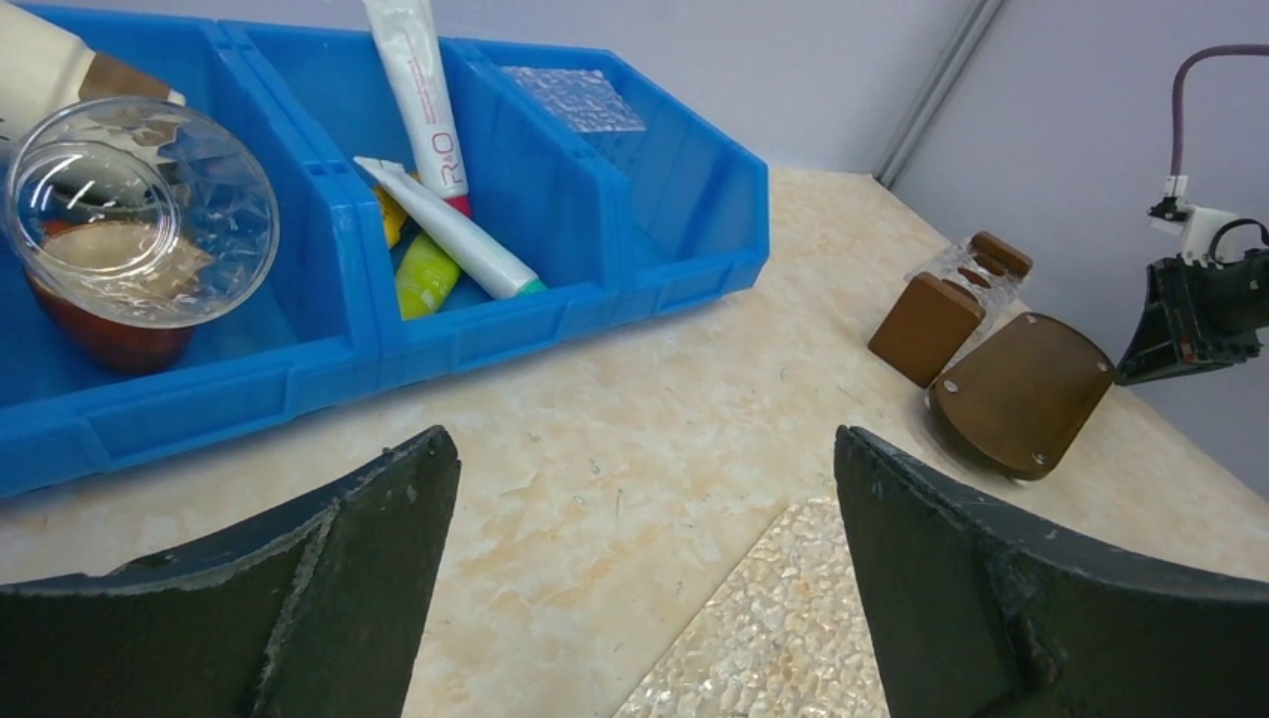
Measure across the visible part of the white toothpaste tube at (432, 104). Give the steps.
Actual size ≈ 3.5 cm
Edge pixels: (400, 111), (450, 101)
Size in the image = sqrt((450 - 400)^2 + (111 - 101)^2) = 51 px
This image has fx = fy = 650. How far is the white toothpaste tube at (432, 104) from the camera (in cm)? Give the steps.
Distance from the camera = focal length * actual size / size in the image = 650 * 3.5 / 51 = 44.6 cm
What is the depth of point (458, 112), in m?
0.47
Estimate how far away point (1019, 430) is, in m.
0.48
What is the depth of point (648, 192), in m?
0.56
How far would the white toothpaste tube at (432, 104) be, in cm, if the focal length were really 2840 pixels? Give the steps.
Distance from the camera = focal length * actual size / size in the image = 2840 * 3.5 / 51 = 194.9 cm
